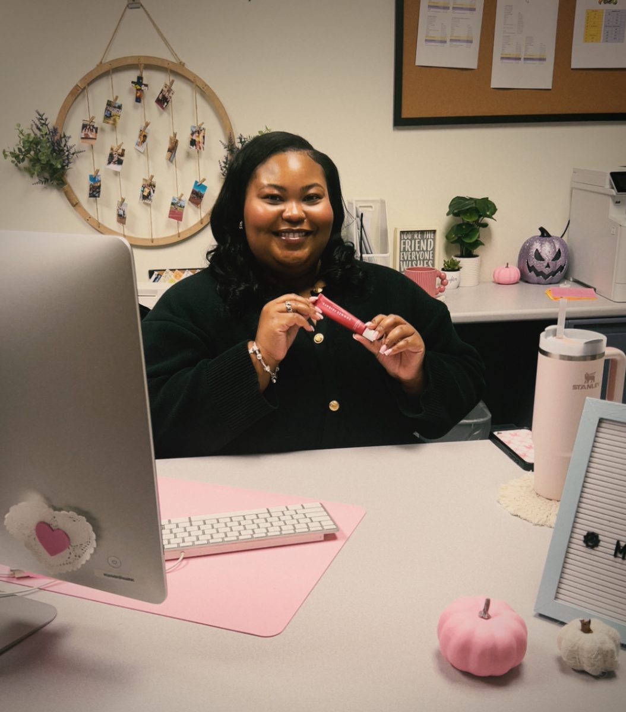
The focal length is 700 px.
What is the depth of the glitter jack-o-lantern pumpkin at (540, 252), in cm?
278.1
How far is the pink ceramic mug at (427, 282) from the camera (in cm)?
257.2
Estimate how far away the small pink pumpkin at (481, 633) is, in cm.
75.6
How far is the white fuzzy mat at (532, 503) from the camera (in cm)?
110.8
